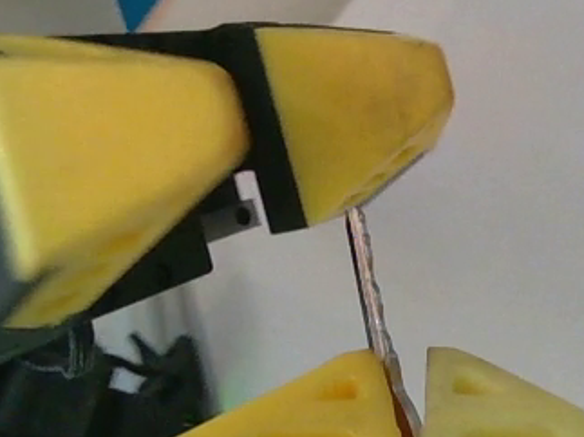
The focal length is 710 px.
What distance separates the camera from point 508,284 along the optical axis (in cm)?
35.2

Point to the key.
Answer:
(366, 268)

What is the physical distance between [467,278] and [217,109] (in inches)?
11.51

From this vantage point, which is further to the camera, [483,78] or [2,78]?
[483,78]

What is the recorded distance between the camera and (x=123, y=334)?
661 mm

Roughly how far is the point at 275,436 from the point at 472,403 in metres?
0.021

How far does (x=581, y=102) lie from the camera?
0.362m

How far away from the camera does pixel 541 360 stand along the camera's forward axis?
31.8 cm

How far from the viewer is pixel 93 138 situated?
0.107m

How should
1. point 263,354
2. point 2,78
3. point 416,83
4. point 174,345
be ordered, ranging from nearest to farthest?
point 2,78
point 416,83
point 263,354
point 174,345

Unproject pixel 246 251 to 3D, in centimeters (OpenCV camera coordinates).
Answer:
(-3.5, 2.6, 59.3)

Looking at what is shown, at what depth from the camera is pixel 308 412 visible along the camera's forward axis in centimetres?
7.8

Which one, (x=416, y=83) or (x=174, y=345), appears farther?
(x=174, y=345)

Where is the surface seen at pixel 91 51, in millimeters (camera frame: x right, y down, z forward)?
(-32, -27, 116)

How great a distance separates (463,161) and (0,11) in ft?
0.973

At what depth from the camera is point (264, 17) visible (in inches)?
27.10

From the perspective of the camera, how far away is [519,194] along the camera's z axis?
371mm

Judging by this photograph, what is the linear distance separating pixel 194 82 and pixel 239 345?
0.442 meters
